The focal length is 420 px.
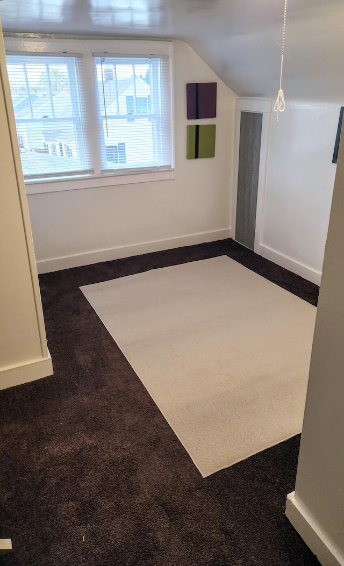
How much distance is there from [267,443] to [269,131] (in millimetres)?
2877

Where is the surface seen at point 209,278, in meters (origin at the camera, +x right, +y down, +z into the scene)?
(0.34, -0.04, 3.79)

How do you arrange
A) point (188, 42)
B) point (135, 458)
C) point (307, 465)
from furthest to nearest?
point (188, 42), point (135, 458), point (307, 465)

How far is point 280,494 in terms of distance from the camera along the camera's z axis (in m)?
1.80

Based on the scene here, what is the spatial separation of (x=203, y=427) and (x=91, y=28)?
3009 mm

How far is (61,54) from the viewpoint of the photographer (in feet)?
11.2

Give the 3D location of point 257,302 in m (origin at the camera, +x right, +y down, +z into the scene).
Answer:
(0.69, 0.16, 3.37)

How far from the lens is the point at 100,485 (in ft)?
6.06

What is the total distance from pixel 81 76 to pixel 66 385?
2.60 m

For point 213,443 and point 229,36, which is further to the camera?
point 229,36

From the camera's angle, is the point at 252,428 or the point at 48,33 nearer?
the point at 252,428

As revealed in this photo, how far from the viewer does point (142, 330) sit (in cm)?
303

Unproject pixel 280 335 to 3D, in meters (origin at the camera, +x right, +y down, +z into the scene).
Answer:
(0.76, 0.37, 2.93)

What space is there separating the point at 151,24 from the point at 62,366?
8.36ft

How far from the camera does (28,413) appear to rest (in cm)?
226

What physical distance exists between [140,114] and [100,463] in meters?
3.10

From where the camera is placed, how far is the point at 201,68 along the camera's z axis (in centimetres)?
398

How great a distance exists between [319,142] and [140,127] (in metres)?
1.62

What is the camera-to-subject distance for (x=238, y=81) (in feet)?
12.7

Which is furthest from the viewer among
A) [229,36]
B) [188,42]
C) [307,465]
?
[188,42]

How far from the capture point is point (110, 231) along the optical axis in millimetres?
4137

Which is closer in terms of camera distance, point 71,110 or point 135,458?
point 135,458

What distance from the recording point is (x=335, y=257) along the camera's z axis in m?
1.25
